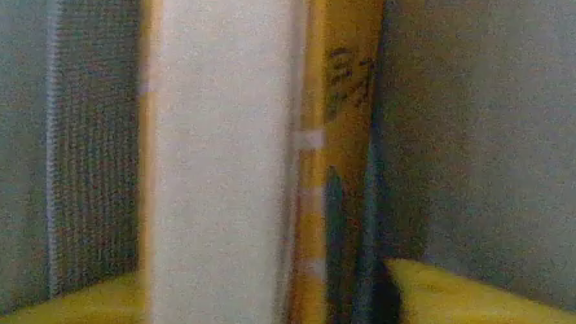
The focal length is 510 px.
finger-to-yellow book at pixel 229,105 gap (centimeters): 5
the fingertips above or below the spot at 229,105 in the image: below
